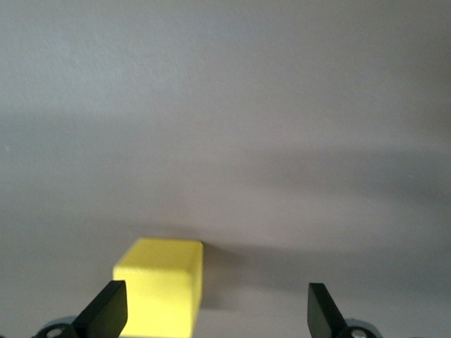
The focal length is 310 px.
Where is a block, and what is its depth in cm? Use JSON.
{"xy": [161, 269], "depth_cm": 19.3}
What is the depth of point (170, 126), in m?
0.22
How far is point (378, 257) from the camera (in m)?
0.23
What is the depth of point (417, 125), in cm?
21.3
